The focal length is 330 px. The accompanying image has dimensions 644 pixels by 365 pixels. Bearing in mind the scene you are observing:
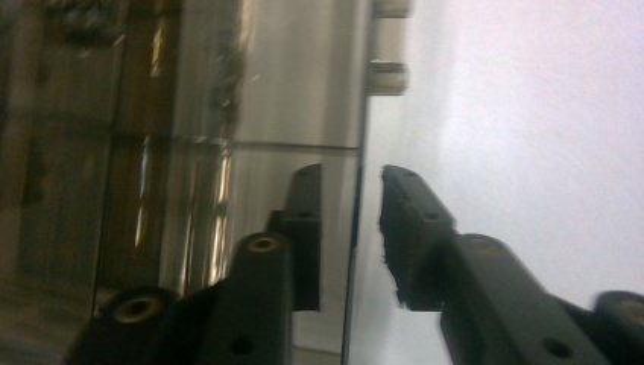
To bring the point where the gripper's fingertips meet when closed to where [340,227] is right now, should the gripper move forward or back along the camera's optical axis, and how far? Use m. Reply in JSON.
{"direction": "forward", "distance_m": 0.040}

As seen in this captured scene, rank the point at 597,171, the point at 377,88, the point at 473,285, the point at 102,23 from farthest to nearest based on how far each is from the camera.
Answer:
1. the point at 597,171
2. the point at 377,88
3. the point at 102,23
4. the point at 473,285

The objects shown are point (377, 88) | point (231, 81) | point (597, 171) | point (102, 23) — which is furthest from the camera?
point (231, 81)

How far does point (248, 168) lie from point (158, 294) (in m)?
0.107

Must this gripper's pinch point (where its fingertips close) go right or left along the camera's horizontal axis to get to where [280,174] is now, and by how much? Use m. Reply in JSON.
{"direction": "left", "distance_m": 0.030}

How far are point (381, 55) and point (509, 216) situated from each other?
9.0 cm

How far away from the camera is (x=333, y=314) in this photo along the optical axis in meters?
0.153

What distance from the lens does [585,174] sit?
132mm

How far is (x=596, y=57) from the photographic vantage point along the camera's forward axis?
133 mm

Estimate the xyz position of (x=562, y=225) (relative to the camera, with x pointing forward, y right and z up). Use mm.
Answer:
(134, 98, -18)

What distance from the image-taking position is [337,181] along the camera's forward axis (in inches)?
6.08

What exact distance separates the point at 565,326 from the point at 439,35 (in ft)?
0.432

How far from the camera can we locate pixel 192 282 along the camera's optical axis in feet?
0.533

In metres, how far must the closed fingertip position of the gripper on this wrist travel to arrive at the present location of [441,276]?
0.045

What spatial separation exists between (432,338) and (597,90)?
4.86 inches

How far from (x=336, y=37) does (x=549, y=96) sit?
9.6 cm

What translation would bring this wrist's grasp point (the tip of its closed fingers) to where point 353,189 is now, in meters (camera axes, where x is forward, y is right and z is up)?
(0.039, 0.005, 0.004)

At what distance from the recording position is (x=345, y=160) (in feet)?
0.505

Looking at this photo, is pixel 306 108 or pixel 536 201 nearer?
pixel 536 201

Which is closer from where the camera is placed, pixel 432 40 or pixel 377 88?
pixel 377 88

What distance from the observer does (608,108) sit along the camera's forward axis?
131 millimetres

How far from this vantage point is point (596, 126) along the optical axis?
132 mm

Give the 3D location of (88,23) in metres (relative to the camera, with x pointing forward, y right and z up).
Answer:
(0.080, -0.057, 0.039)

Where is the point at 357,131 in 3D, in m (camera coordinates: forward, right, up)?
(0.153, 0.016, 0.024)

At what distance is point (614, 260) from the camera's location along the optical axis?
5.10 inches

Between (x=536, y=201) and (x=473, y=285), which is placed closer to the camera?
(x=473, y=285)

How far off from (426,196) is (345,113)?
0.080 metres
